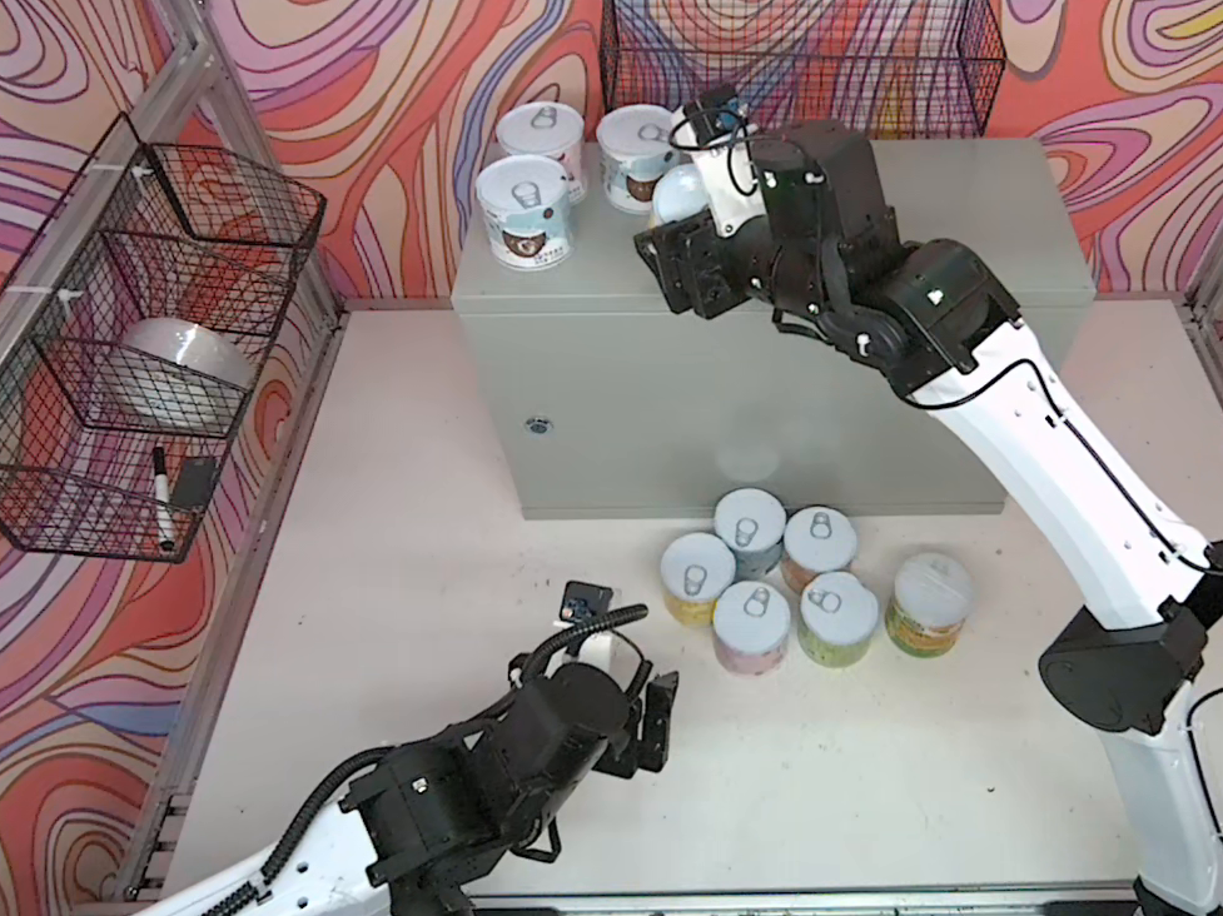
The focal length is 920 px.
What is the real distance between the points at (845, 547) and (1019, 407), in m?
0.452
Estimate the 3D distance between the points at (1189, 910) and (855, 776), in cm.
29.1
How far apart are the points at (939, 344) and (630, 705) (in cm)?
37.0
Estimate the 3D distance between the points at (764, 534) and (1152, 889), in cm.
44.3
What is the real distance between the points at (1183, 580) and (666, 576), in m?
0.525
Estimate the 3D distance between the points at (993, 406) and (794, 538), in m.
0.463
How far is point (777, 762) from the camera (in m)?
0.852
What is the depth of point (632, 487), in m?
0.978
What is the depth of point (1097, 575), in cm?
52.0
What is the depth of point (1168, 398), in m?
1.138
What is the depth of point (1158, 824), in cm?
62.1
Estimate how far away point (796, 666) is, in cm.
91.6
